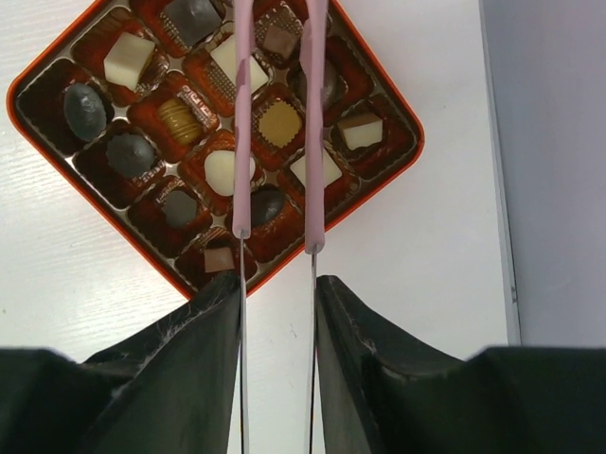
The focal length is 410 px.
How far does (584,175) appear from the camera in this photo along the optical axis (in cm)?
28.7

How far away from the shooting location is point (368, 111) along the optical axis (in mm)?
263

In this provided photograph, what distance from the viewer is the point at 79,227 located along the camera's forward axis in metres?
0.294

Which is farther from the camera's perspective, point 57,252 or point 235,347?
point 57,252

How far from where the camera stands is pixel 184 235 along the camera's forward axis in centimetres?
27.5

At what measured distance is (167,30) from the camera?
24.6cm

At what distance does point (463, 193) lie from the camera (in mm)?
329

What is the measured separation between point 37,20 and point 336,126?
0.206 m

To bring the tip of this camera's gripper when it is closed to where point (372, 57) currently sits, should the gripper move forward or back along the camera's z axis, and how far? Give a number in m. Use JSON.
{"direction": "forward", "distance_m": 0.084}

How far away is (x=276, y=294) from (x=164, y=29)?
206 millimetres

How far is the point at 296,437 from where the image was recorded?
14.72 inches

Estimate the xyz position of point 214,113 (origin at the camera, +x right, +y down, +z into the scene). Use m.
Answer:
(-0.059, -0.076, 0.270)

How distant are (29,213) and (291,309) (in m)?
0.210

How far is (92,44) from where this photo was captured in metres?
0.222

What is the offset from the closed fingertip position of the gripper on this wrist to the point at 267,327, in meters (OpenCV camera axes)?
(-0.020, 0.066, 0.189)

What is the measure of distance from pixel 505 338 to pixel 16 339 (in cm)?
41.3

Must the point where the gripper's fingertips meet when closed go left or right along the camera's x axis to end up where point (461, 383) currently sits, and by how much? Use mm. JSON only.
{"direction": "right", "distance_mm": 23}

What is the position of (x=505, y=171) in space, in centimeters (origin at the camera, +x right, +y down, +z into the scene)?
(16.6, -4.6, 34.2)

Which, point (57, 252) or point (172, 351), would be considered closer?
point (172, 351)

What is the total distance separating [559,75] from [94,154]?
311 mm

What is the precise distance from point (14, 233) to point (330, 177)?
0.234 metres

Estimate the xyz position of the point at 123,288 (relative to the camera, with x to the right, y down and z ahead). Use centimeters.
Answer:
(-14.0, 4.8, 31.2)

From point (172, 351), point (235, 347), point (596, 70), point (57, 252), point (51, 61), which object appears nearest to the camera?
point (172, 351)

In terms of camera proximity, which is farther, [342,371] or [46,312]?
[46,312]

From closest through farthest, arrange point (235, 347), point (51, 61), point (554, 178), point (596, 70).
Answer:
point (235, 347)
point (51, 61)
point (596, 70)
point (554, 178)

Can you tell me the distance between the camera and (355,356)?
70mm

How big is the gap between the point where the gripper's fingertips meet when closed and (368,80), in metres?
0.152
